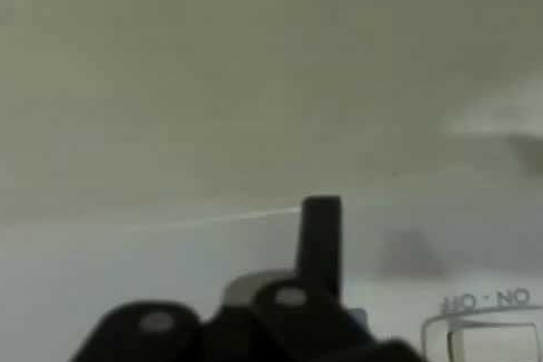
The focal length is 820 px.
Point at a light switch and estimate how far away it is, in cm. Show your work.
Pixel: (494, 347)
Edges: (449, 347), (539, 347)
Size in the image = 539 − 449 = 90 px
Real size ≈ 2.1 cm
Distance = focal length × real size / size in the image = 820 × 2.1 / 90 = 19.1 cm
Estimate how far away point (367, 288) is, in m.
0.21
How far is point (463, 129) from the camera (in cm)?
20.1
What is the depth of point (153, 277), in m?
0.22
